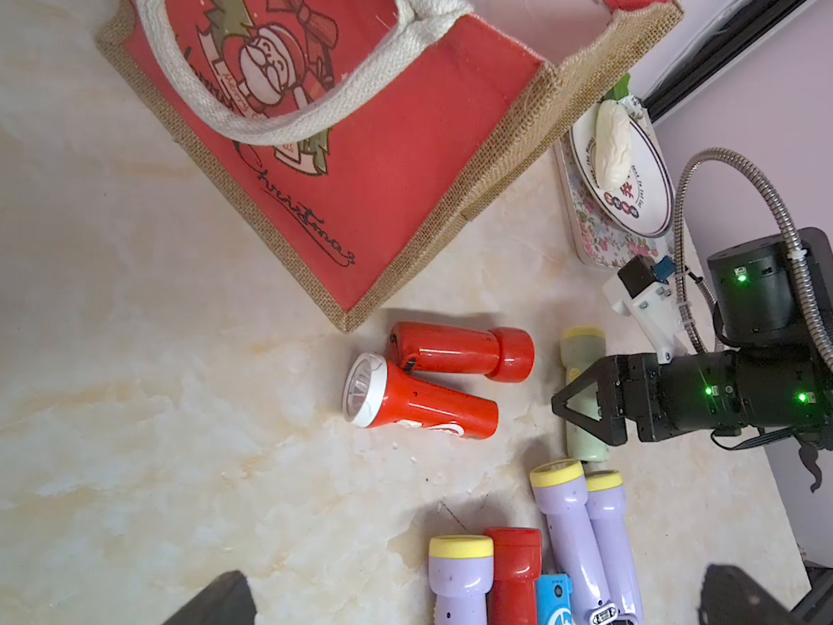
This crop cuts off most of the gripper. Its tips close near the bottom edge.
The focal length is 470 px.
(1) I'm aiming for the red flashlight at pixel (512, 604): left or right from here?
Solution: right
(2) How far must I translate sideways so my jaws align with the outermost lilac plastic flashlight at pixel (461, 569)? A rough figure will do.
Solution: 1 centimeter left
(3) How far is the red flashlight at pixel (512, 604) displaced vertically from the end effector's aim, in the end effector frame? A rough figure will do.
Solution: 23 centimeters down
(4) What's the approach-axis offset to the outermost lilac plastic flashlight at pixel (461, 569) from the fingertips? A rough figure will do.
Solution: 15 centimeters
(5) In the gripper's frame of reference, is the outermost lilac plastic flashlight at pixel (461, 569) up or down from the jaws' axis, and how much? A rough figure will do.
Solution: 19 centimeters down
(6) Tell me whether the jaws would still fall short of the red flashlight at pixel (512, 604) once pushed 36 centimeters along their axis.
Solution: nope
